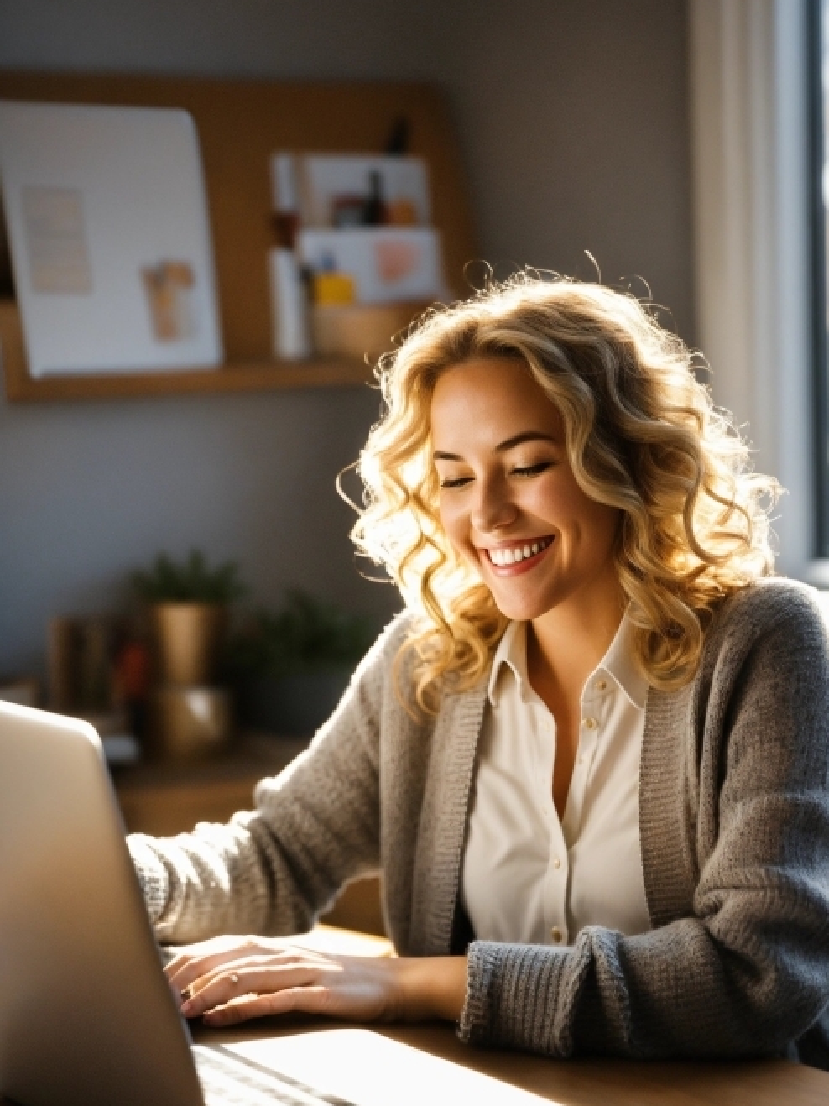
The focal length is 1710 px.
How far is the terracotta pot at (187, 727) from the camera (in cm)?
302.3
